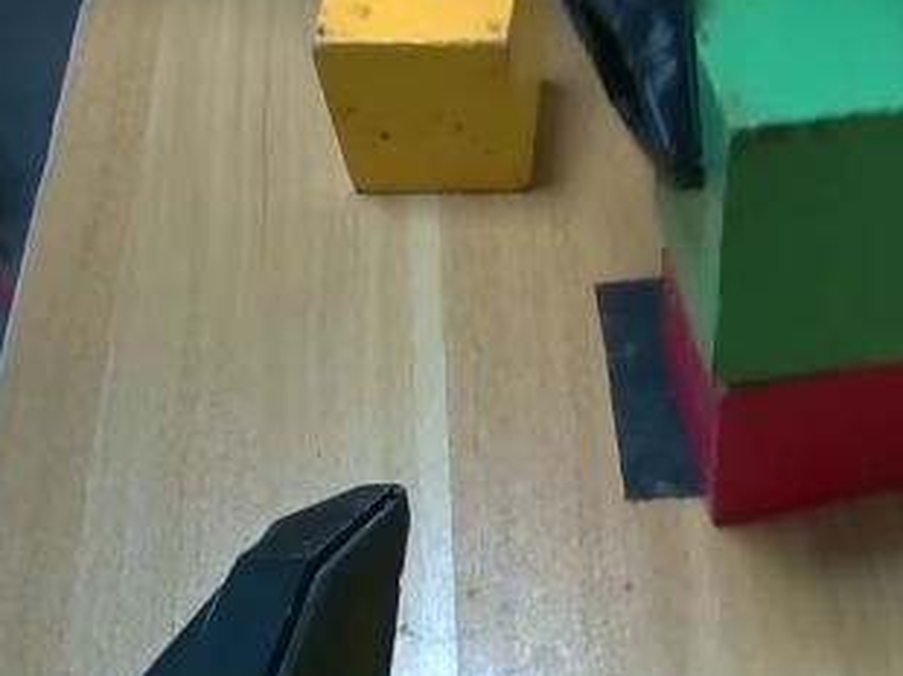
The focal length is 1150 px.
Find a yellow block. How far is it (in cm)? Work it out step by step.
Location: (432, 21)
Endpoints: (316, 62), (540, 62)
Size in pixels = 540 - 316 = 224 px
Physical size ≈ 4.8 cm
Depth = focal length · physical size / size in pixels = 1150 · 4.8 / 224 = 24.6 cm
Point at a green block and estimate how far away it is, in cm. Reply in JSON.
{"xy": [884, 103], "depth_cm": 12.6}
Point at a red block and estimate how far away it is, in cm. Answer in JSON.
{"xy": [846, 435], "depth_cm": 19.1}
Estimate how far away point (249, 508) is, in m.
0.21
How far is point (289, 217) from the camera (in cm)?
25.1
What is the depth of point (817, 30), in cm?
13.5
